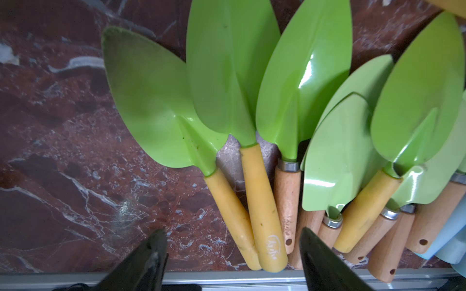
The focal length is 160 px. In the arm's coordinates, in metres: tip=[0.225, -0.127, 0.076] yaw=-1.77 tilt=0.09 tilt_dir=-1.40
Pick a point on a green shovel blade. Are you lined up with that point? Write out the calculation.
Green shovel blade: pixel (146, 72)
Going straight down, the gripper lands at: (226, 169)
Gap right in the picture ≈ -0.052 m
Gap up in the picture ≈ 0.081 m
Picture right, in the arm's axes = (cos(yaw), sin(yaw)) = (cos(-1.77), sin(-1.77)) = (-0.198, -0.980)
Picture up, in the arm's axes = (-sin(yaw), cos(yaw)) = (0.980, -0.198)
Move = gap right × picture right + gap up × picture up = -0.052 × (-0.198, -0.980) + 0.081 × (0.980, -0.198) = (0.090, 0.035) m
Goal = tip + move = (0.225, -0.127) + (0.090, 0.035) = (0.315, -0.092) m
Distance to move = √(0.090² + 0.035²) = 0.097 m
Lined up (within 0.02 m)? 0.097 ≥ 0.02, so no
